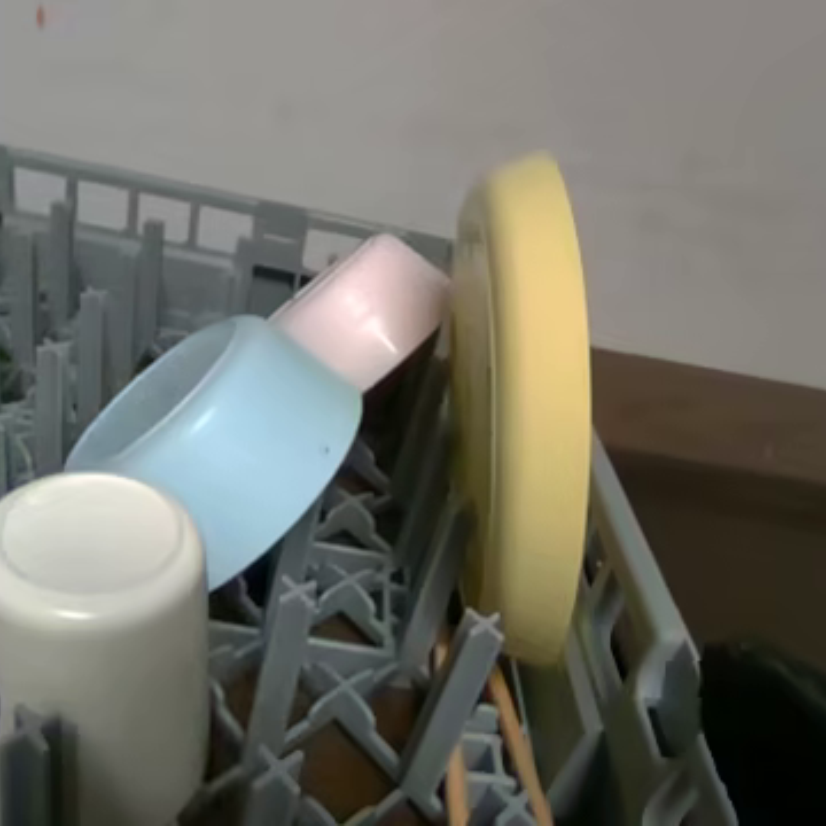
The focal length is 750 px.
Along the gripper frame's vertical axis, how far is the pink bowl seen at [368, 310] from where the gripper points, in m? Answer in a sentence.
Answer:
It's 0.036 m down in the gripper's frame.
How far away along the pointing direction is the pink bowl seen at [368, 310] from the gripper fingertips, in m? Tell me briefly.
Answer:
Something like 0.255 m.
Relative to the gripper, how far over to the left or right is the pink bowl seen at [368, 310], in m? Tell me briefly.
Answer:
Roughly 0.013 m right.
